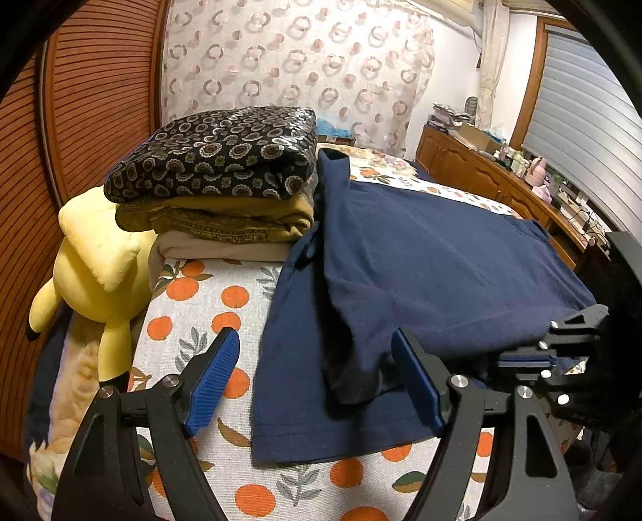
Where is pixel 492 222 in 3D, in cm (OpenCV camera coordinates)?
(28.8, -8.1, 32.3)

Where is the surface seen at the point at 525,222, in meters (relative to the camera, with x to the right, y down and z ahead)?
(0.426, -0.102, 0.364)

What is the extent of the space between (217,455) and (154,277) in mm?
167

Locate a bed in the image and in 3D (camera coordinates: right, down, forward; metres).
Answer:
(193, 321), at (-0.082, 0.033, 0.154)

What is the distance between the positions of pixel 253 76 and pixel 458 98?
5.844ft

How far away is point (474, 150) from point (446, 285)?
1.805 meters

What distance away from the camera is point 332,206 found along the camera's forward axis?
0.670 ft

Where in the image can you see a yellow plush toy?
(96, 273)

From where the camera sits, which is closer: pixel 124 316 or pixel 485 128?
pixel 124 316

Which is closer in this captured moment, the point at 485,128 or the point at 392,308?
the point at 392,308

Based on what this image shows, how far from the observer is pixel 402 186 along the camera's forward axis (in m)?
0.367

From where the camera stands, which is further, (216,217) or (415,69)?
(415,69)

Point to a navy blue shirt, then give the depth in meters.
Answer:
(421, 261), 0.206 meters

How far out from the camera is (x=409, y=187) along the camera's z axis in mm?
369

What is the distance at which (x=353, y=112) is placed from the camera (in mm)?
1695

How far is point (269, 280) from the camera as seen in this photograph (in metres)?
0.189

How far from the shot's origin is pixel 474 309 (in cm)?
17.9

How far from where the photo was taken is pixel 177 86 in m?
1.310

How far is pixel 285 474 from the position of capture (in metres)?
0.098

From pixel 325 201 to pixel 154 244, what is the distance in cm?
15.9
